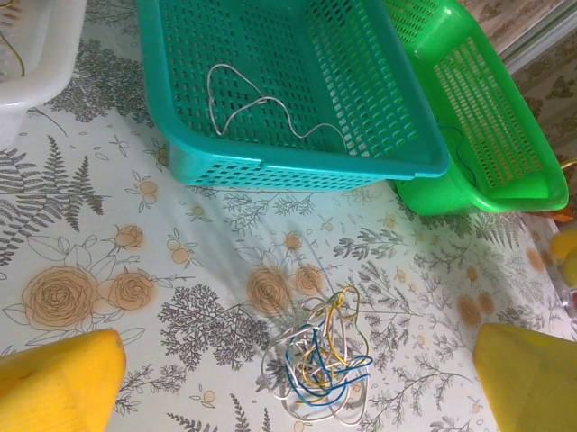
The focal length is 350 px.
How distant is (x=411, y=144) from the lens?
339 millimetres

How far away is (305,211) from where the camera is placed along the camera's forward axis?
349mm

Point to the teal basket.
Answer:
(297,171)

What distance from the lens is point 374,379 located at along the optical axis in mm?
309

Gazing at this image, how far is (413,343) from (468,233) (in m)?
0.204

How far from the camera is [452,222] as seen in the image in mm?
469

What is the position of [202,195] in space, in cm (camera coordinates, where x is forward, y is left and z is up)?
(30.0, 7.6, 1.8)

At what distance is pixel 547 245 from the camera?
581 millimetres

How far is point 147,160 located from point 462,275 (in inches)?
14.93

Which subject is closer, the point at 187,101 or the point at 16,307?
the point at 16,307

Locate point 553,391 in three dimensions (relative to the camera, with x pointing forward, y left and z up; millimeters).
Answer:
(67, -50, -34)

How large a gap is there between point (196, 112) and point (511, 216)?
20.07 inches

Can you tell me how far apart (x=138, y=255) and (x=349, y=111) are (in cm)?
27.3

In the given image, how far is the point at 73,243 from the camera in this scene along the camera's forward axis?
236mm

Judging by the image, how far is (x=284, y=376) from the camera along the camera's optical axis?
0.887 ft

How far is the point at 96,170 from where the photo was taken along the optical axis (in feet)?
0.865

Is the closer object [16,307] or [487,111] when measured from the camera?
[16,307]

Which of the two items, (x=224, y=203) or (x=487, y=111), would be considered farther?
(x=487, y=111)
